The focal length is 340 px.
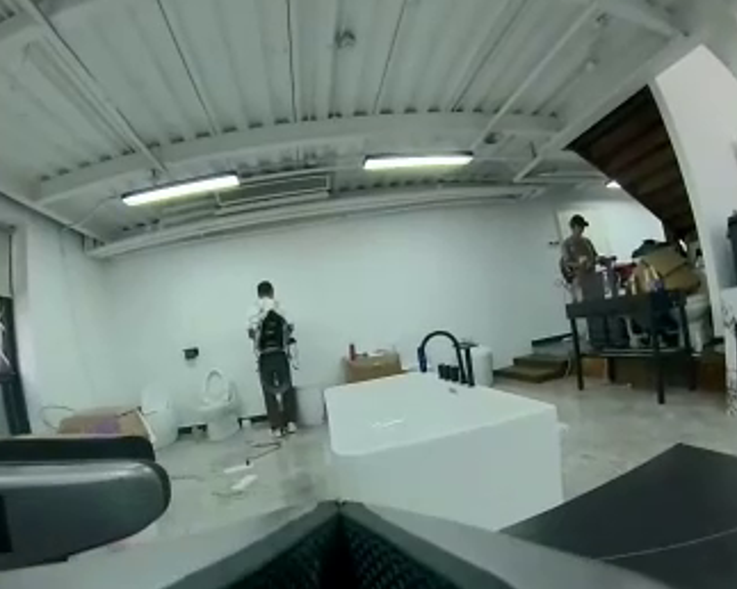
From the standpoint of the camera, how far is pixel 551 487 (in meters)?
1.054

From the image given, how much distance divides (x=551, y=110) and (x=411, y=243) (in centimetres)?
242.3

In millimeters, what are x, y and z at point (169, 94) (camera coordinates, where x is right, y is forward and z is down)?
(-1540, 2367, -1646)

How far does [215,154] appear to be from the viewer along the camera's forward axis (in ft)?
10.020

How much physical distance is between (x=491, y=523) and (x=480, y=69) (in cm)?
338.5

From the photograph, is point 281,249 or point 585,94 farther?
point 281,249

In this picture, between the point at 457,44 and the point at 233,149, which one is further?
the point at 233,149

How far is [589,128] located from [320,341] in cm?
424.2

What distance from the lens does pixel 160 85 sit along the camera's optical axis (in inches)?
88.14

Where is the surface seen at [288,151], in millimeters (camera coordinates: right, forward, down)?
(-862, 3698, -1598)

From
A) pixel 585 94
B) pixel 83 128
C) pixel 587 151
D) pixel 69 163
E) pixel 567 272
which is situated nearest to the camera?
pixel 83 128

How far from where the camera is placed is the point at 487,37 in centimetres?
242.7

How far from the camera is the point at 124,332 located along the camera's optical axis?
13.684 feet

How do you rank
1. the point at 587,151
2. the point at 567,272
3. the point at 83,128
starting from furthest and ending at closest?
the point at 567,272, the point at 587,151, the point at 83,128

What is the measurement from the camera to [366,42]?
7.747 ft

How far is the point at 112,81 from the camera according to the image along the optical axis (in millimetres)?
2000

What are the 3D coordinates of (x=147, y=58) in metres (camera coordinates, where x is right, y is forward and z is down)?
(-1.489, 1.939, -1.705)

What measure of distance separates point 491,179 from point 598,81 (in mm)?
2316

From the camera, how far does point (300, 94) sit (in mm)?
2814

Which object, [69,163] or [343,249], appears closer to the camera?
[69,163]

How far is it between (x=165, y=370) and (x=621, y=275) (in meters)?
5.681

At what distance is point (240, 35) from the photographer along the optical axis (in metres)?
2.025

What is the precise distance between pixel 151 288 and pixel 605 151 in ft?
20.297
